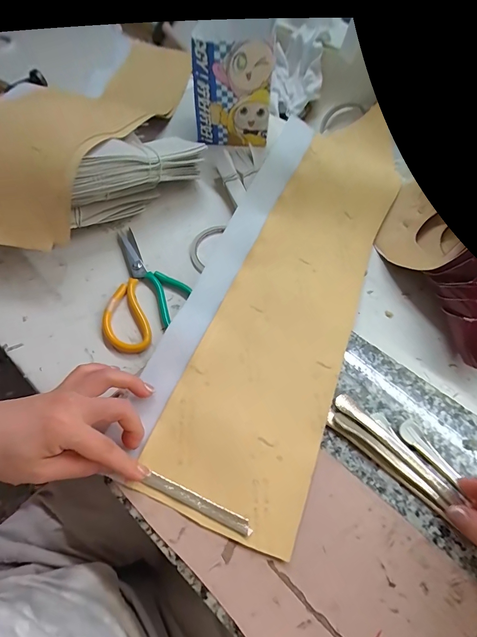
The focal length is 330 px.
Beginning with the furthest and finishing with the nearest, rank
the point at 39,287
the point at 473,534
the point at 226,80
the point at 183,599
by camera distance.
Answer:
the point at 226,80 → the point at 39,287 → the point at 183,599 → the point at 473,534

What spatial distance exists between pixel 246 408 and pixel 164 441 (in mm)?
83

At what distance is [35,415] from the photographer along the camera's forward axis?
0.855 ft

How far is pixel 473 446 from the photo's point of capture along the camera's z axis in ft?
1.034

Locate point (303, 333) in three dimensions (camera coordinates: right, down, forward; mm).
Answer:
(74, 17, 377)

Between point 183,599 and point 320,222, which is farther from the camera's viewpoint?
point 320,222

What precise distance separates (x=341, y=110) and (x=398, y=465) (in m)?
0.666

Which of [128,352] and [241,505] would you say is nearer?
[241,505]

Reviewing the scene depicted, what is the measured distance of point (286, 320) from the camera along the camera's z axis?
384 millimetres

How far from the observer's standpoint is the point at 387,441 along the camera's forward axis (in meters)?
0.306

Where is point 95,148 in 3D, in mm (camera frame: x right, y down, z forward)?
(-179, -211, 415)

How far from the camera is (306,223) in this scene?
0.447 meters

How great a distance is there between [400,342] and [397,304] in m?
0.058

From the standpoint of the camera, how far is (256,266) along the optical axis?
41.3cm

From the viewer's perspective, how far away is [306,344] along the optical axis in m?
0.369

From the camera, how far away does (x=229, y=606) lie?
0.828 ft

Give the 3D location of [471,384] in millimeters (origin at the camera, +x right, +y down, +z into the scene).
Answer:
(263, 74, 376)

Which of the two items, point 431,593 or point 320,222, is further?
point 320,222

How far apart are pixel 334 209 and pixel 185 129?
35.4cm

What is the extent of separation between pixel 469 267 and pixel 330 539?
1.015 ft

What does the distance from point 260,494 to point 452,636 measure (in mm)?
167

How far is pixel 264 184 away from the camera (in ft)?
1.442

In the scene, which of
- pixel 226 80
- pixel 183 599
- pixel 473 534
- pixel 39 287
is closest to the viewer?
pixel 473 534
